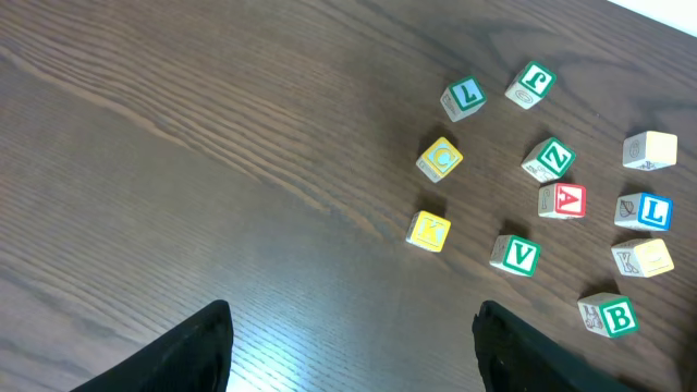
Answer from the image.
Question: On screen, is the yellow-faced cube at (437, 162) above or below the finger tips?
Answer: Above.

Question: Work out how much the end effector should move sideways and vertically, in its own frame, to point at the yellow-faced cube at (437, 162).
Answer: Right by 81 mm and down by 47 mm.

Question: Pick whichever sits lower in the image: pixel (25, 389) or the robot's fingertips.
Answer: Pixel (25, 389).

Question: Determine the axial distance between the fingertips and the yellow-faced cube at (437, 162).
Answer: 245 mm.

